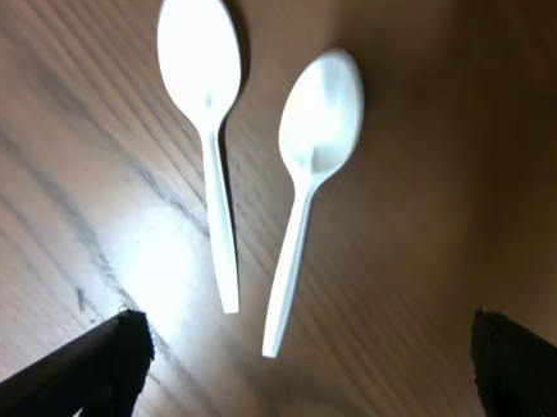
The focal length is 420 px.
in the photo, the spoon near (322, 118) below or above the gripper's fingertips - above
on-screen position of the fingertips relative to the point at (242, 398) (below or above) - above
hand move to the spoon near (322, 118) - 8 millimetres right, 13 millimetres up and 127 millimetres forward
